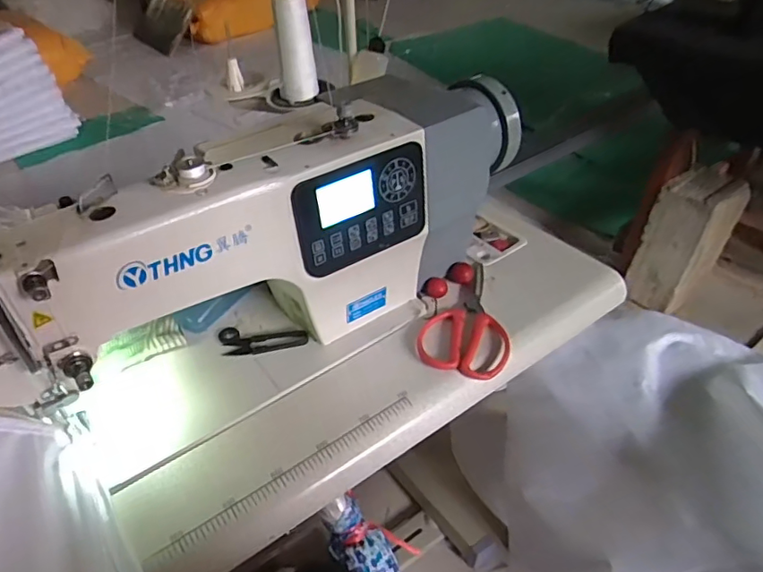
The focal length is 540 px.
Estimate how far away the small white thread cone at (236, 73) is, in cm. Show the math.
Endpoints: (234, 57), (235, 93)
Real size ≈ 6.4 cm
Size in the image = √((235 − 234)² + (93 − 57)²) = 36 px
Depth = focal length × real size ÷ size in the image = 540 × 6.4 ÷ 36 = 96.0 cm
